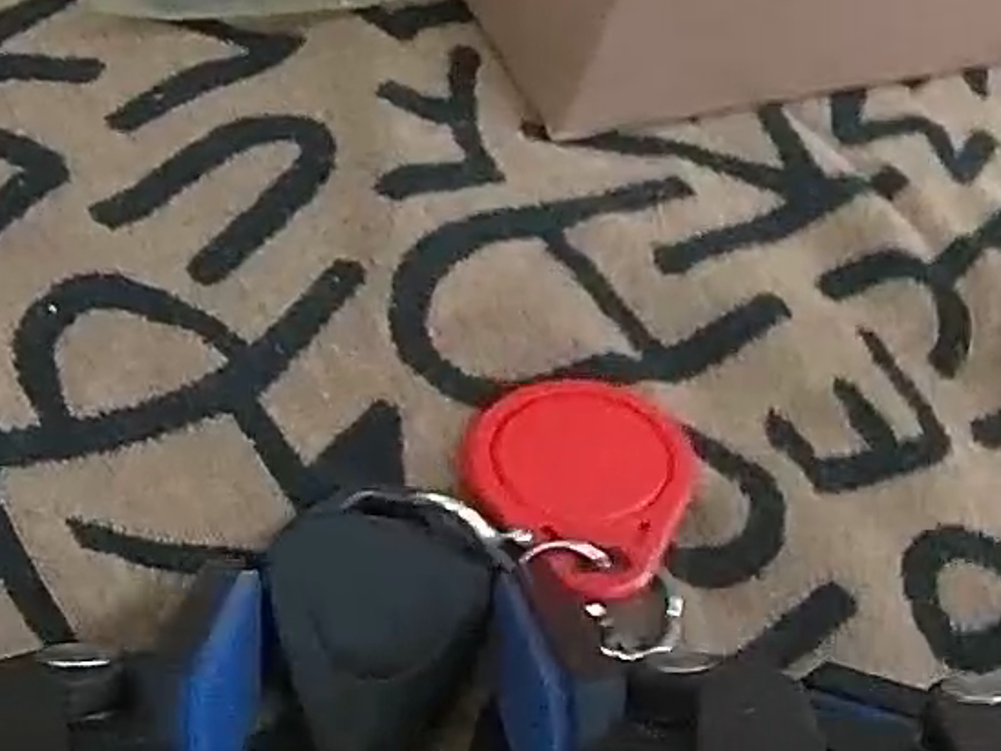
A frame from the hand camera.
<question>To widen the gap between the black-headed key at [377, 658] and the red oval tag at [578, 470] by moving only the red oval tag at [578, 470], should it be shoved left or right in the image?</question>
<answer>right</answer>
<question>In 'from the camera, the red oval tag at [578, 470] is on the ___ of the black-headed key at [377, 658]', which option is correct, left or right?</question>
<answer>right</answer>
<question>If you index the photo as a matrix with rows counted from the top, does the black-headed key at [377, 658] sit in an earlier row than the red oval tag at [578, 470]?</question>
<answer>no</answer>
